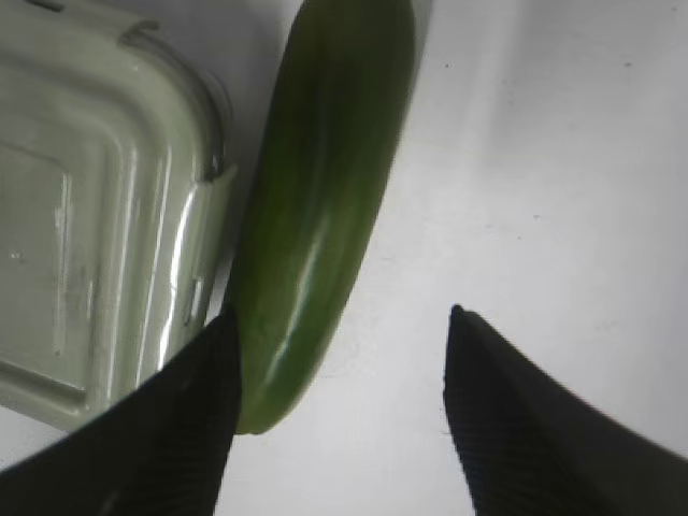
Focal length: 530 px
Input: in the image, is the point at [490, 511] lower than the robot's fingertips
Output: Yes
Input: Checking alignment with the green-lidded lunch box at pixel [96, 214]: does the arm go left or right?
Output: left
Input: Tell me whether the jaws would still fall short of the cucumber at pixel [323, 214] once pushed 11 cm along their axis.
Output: No
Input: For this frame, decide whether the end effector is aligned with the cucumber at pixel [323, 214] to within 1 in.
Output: Yes
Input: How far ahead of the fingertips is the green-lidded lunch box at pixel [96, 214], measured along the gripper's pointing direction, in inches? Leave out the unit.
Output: 1.8
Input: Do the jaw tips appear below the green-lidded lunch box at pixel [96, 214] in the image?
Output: Yes
